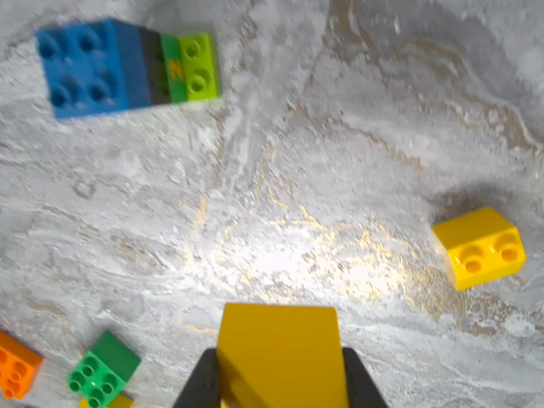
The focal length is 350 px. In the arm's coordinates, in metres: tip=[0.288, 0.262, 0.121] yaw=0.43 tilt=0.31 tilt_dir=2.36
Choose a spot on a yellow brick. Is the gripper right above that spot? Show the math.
Yellow brick: at (280, 378)
Going straight down, the gripper lands at: (284, 370)
Gap right in the image ≈ 0.001 m
Gap up in the image ≈ 0.009 m, after correcting for the viewing angle (in raw pixels, the point is below the landing spot)
Image right, in the arm's axes = (cos(yaw), sin(yaw)) = (cos(0.43), sin(0.43)) = (0.909, 0.417)
Image up, in the arm's axes = (-sin(yaw), cos(yaw)) = (-0.417, 0.909)
Move = gap right × image right + gap up × image up = 0.001 × (0.909, 0.417) + 0.009 × (-0.417, 0.909) = (-0.003, 0.009) m
New position = tip + move = (0.288, 0.262) + (-0.003, 0.009) = (0.285, 0.271) m
Length of the move = √((-0.003)² + 0.009²) = 0.009 m
Lined up (within 0.02 m)? 0.009 < 0.02, so yes
